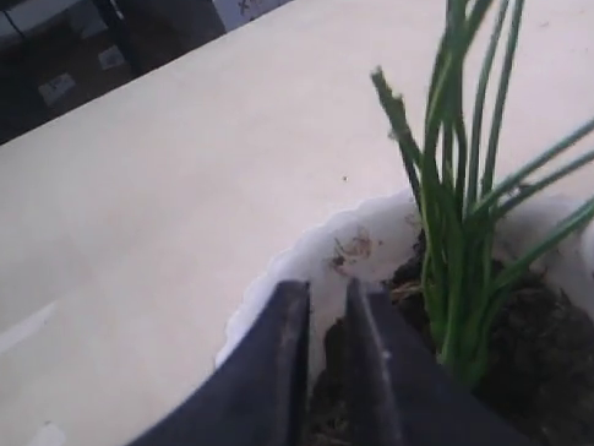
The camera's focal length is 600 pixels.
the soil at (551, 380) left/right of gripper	Right
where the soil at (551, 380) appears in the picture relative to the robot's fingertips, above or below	Below
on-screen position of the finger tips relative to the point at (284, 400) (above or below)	Above
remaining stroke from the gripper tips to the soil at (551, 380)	4.7 centimeters
